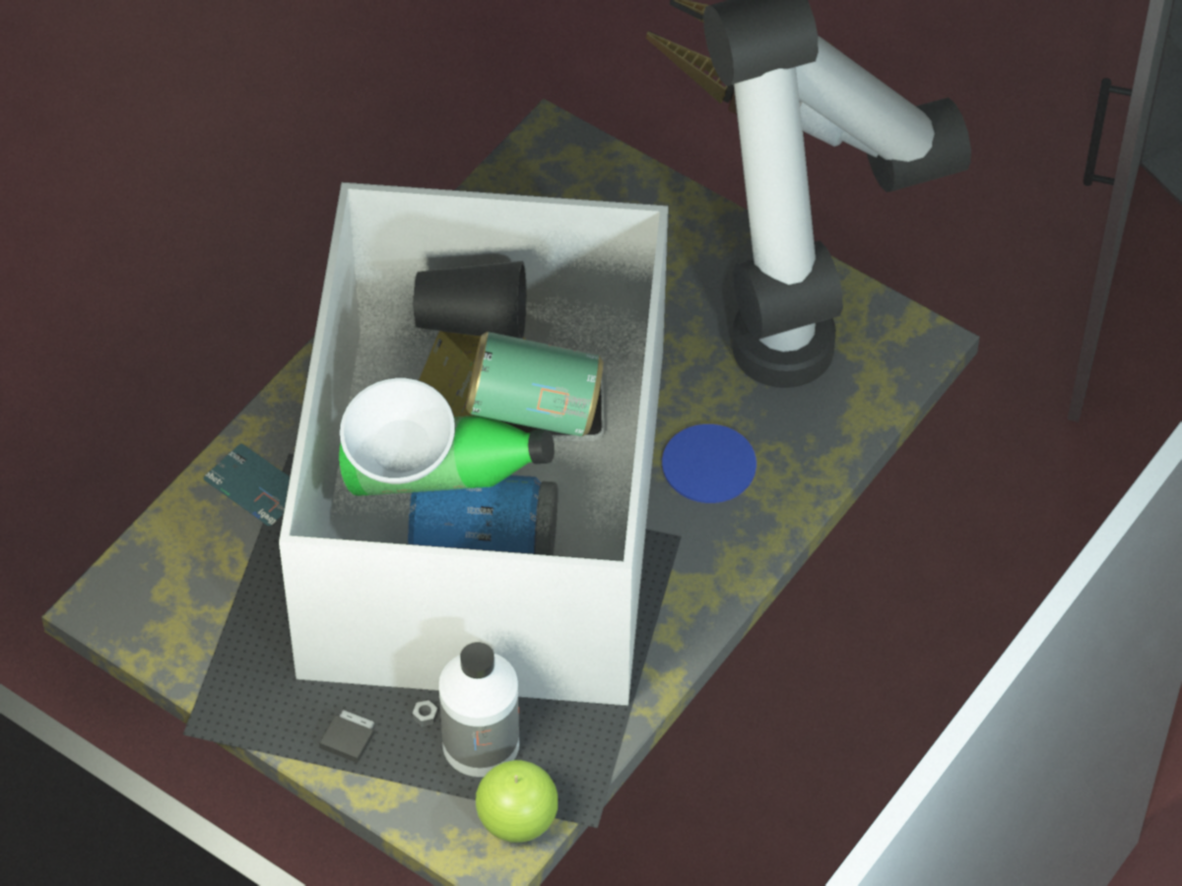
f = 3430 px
> I want to know how far the point at (783,208) is from the camera.
3.2m
> the depth at the bottle at pixel (479,710)?
3.0m
> How far from the camera would you say the can at pixel (535,384) is?
3.0m
> Checking: how far is the card at pixel (251,483) from the point at (439,177)?
1.2m
> Say how far the bottle at pixel (479,710) is from the bowl at pixel (397,430).
0.3m
> please estimate depth for the bowl at pixel (397,430)
3.1m
